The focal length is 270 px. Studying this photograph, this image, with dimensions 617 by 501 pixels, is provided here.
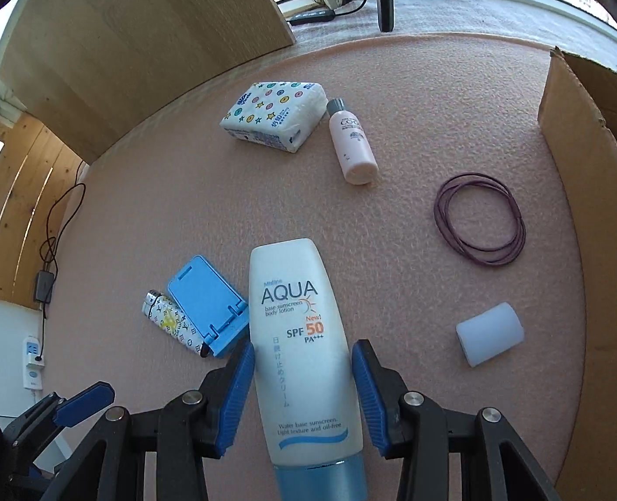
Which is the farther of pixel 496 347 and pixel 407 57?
pixel 407 57

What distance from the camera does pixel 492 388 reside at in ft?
0.296

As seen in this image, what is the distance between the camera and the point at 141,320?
0.191 meters

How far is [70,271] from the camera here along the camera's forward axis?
309 mm

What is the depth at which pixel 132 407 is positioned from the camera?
0.550ft

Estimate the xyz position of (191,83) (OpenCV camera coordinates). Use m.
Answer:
(-0.161, -0.240, 0.301)

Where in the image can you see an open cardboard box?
[584,193]

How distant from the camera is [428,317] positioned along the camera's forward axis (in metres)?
0.114

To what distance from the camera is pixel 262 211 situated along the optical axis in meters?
0.174

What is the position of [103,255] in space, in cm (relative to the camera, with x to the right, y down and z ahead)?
(-24.6, -0.1, 25.6)

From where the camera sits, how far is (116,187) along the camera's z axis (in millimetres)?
305

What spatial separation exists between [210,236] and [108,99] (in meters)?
0.381

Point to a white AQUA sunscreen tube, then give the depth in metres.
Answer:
[300, 345], 0.110 metres

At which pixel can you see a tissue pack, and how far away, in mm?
(276, 114), 164 mm

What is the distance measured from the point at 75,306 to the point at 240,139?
319 millimetres

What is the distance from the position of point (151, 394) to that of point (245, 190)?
0.174 meters

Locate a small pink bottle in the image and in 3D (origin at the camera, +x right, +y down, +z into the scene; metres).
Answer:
[351, 144], at (0.024, -0.059, 0.141)

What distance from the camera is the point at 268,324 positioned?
0.118 meters

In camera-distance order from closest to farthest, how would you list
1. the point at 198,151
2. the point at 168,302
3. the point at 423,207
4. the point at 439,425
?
the point at 439,425 → the point at 423,207 → the point at 168,302 → the point at 198,151

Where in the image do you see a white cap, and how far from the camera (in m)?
(490,334), 0.093 m

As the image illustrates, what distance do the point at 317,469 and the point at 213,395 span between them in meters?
0.054
